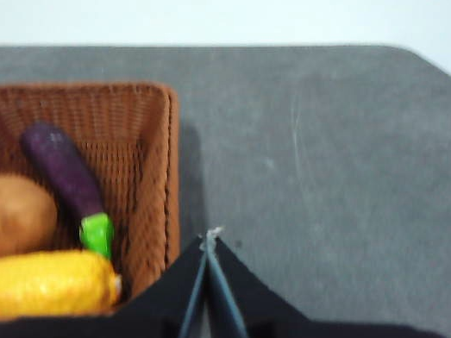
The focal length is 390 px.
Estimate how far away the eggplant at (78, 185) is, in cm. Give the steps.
Real size ≈ 3.0 cm
Edge pixels: (59, 198), (94, 176)
Size in pixels = √((94 - 59)² + (198 - 176)²) = 41 px
Depth = focal length · real size / size in pixels = 390 · 3.0 / 41 = 28.5 cm
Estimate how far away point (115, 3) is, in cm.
65.7
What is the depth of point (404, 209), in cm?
33.5
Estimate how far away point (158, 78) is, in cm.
57.3
